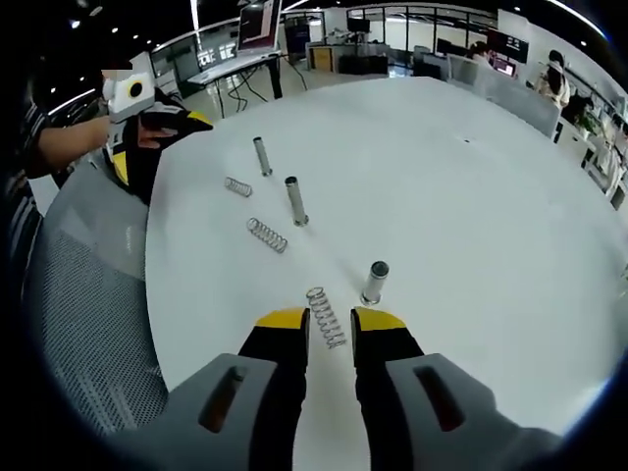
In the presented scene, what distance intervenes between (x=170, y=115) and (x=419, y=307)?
0.388m

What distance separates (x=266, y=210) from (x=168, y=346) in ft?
0.646

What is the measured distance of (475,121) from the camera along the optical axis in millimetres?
472

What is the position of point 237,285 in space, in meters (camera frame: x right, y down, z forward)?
(-0.082, 0.057, 0.183)

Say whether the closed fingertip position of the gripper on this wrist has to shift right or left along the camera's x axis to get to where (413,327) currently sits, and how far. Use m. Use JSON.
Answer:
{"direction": "right", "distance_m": 0.070}

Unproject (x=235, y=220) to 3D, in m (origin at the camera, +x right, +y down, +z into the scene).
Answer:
(-0.107, -0.007, 0.241)

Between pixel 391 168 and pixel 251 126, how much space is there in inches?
13.93

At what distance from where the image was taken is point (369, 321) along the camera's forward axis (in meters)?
0.088

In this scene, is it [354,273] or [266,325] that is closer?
[266,325]

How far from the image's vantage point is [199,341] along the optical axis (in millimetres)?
143

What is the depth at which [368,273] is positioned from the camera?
18.3 centimetres

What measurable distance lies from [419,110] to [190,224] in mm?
607

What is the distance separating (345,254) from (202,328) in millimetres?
157

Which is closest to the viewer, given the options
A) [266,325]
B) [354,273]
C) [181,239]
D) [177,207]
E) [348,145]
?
[266,325]

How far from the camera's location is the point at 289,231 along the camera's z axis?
22.3 cm

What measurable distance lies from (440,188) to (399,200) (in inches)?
2.84

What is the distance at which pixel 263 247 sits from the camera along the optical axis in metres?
0.210

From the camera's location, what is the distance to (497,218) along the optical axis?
211 millimetres

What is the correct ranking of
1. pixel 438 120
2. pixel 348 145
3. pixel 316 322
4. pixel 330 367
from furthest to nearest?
pixel 438 120, pixel 348 145, pixel 316 322, pixel 330 367

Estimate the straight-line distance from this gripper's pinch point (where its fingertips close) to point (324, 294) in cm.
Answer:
4.7

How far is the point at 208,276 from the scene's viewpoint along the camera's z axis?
190 millimetres

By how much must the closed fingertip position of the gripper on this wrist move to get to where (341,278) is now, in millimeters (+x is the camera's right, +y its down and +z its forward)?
(13, -15, 56)

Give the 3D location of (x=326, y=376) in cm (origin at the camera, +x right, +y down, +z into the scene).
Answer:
(0.2, 11.2, 12.6)

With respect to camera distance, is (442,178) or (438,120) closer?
(442,178)

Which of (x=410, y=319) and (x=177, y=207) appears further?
(x=177, y=207)

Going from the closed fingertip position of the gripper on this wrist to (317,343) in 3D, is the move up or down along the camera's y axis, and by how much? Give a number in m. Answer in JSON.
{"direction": "down", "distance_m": 0.030}

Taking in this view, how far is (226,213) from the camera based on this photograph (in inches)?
9.86
